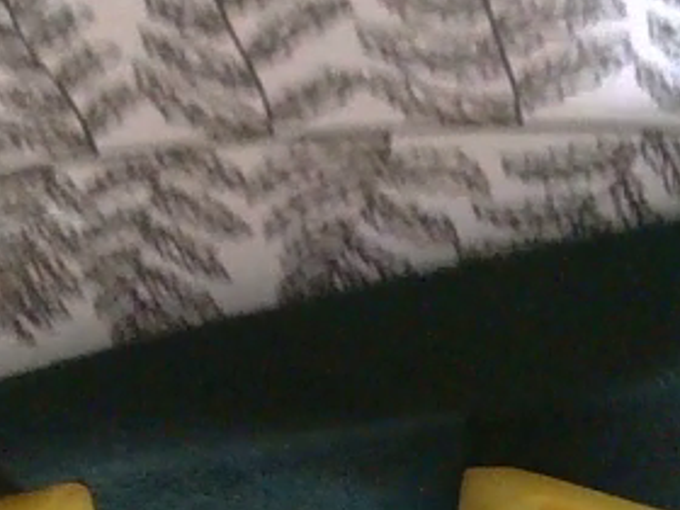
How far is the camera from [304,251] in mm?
85

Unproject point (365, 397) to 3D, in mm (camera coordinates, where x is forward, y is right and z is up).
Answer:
(93, 2, -13)

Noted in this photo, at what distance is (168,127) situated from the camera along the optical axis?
77mm

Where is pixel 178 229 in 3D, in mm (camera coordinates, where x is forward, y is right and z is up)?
(82, -14, 2)

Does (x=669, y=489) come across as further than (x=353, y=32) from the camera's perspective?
Yes

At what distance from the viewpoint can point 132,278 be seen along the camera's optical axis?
3.27 inches

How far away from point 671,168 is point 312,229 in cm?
3.3

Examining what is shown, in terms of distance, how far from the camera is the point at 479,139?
0.08 m

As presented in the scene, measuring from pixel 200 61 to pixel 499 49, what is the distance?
25mm

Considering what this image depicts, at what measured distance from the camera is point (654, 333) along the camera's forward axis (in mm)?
95

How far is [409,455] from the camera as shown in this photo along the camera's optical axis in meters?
0.10

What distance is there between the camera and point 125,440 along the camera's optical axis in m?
0.09

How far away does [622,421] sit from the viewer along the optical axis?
0.10m

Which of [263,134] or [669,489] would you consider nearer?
[263,134]

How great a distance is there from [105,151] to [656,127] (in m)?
0.05

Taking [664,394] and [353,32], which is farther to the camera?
[664,394]

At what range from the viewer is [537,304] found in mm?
92

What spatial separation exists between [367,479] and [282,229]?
0.03m

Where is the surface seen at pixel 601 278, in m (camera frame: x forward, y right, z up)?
(0.092, 0.024, -0.002)

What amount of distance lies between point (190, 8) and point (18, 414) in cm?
4.1
